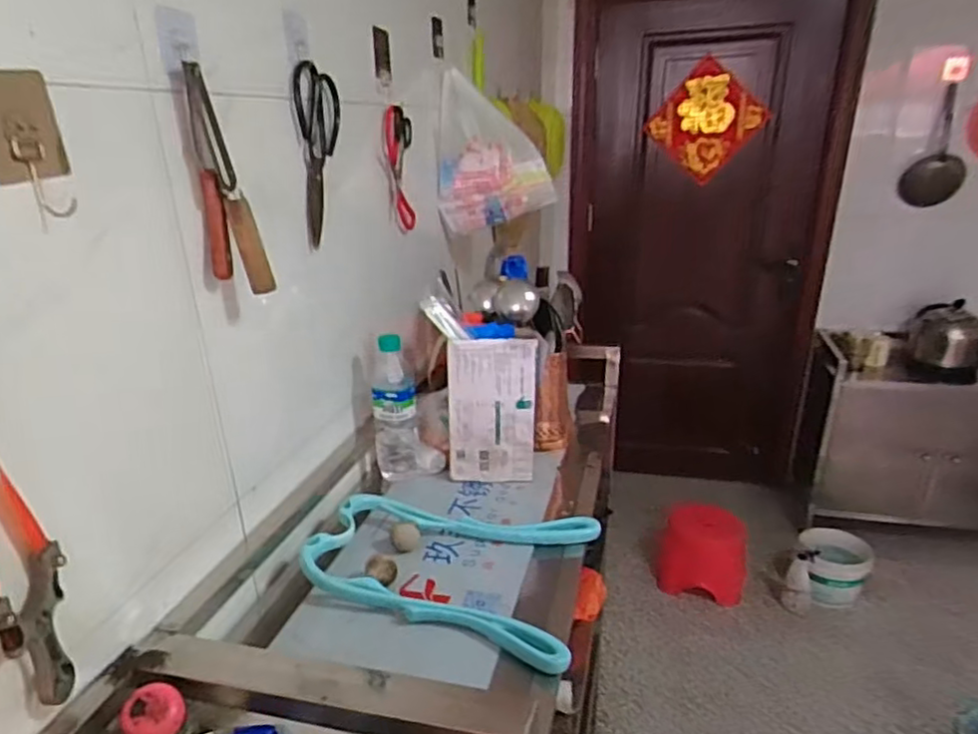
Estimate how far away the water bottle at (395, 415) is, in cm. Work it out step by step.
Edges: (388, 333), (400, 476)
Physical span ≈ 21.3 cm
Apparent span = √((400 - 388)² + (476 - 333)²) = 144 px
Focal length ≈ 670 px
Depth = focal length × physical span / apparent span = 670 × 21.3 / 144 = 99.1 cm
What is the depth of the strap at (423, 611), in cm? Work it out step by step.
Edges: (310, 582), (564, 643)
Physical span ≈ 31.0 cm
Apparent span = √((564 - 310)² + (643 - 582)²) = 261 px
Depth = focal length × physical span / apparent span = 670 × 31.0 / 261 = 79.6 cm
